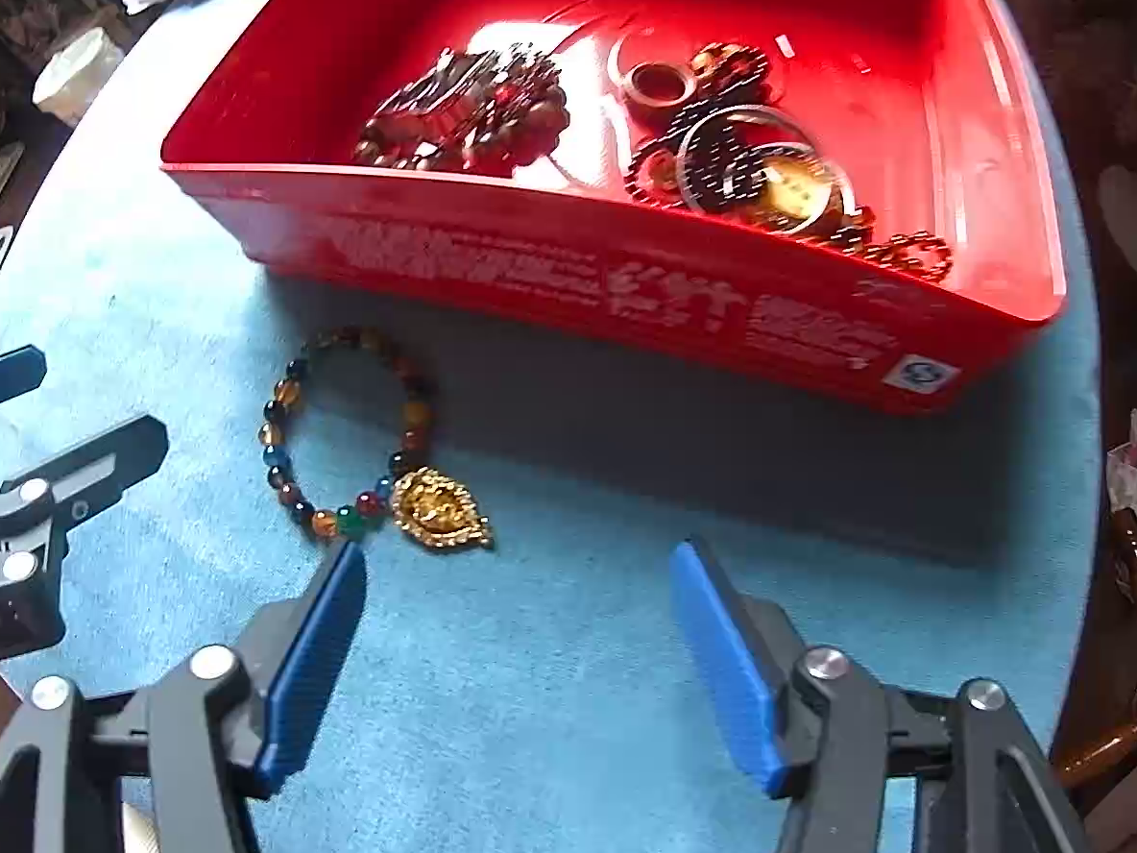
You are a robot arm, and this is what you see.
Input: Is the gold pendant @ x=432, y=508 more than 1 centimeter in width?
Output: yep
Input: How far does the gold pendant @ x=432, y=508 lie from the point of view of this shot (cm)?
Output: roughly 16.2 centimeters
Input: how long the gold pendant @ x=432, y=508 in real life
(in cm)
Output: roughly 3.2 centimeters
